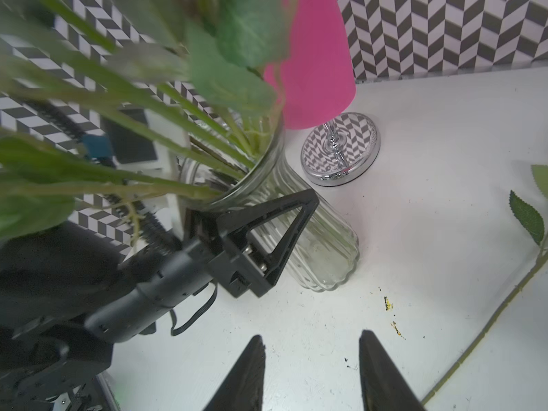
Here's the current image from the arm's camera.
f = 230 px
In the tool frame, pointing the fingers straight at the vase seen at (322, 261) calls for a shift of 3.7cm right and 8.0cm down.
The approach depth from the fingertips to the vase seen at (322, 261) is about 14.9cm.
